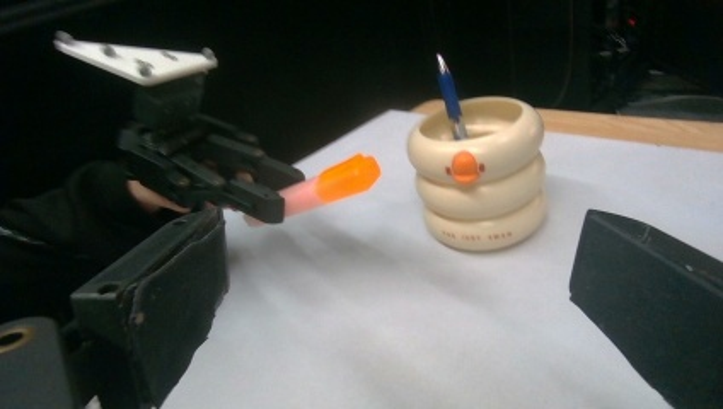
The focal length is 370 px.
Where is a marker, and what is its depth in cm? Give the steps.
Pixel: (347, 179)
Edge pixels: (322, 172), (336, 200)
Size in pixels = √((336 − 322)² + (200 − 172)²) = 31 px
Real size ≈ 2.0 cm
Depth = focal length × real size ÷ size in pixels = 370 × 2.0 ÷ 31 = 23.9 cm
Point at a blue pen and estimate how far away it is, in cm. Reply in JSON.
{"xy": [445, 80], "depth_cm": 30.5}
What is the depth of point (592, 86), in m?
1.490
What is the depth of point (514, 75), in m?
1.465
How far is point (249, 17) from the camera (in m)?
1.081
